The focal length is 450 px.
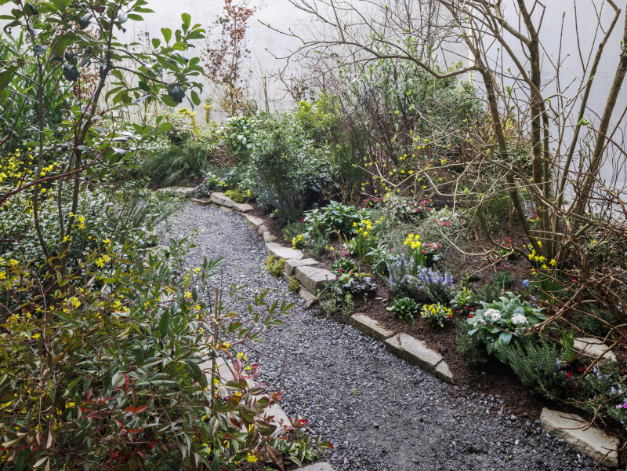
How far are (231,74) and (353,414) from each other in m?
7.66

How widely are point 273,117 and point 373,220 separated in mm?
2154

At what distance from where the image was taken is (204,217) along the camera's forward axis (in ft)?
19.9

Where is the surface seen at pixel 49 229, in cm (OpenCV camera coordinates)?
(-158, -4, 274)

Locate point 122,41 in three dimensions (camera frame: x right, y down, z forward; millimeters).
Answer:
(-4258, -4314, 10171)

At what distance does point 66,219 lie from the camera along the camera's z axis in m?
2.74

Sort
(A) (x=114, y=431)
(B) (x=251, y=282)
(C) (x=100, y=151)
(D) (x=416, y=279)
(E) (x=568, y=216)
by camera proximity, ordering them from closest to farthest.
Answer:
(A) (x=114, y=431)
(C) (x=100, y=151)
(E) (x=568, y=216)
(D) (x=416, y=279)
(B) (x=251, y=282)

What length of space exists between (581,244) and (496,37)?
1.52 m

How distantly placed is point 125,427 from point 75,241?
6.03ft

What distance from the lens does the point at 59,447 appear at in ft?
3.86

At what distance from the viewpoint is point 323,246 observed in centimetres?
447

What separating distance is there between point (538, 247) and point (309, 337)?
1.78 m

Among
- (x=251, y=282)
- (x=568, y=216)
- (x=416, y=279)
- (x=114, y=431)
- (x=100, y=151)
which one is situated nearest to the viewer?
(x=114, y=431)

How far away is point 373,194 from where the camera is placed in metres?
5.21

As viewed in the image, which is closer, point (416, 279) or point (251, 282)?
point (416, 279)

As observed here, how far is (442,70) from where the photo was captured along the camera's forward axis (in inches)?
289

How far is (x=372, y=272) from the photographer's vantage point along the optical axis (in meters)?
3.87

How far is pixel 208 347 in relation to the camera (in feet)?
4.82

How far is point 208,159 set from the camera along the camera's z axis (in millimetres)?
7589

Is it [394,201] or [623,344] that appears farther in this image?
[394,201]

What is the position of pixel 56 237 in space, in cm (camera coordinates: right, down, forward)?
(-148, 1, 264)

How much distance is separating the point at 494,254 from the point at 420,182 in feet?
6.07

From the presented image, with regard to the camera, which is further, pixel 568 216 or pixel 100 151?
pixel 568 216
